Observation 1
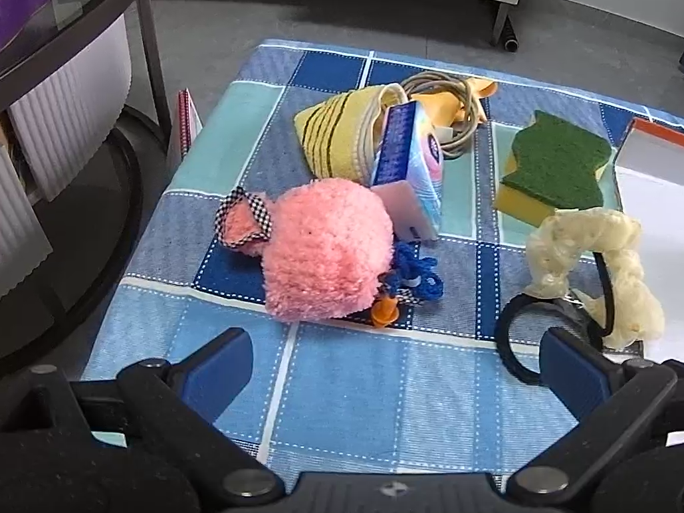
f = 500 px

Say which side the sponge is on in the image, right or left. right
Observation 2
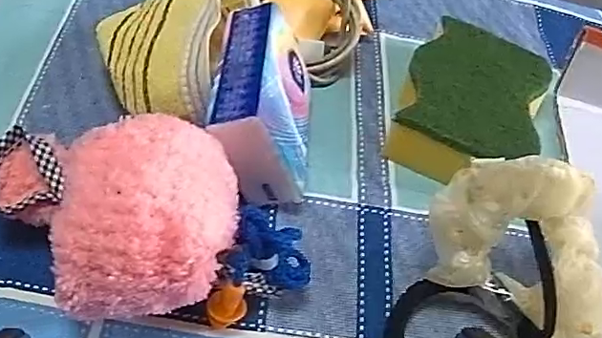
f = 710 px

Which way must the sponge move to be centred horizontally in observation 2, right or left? left
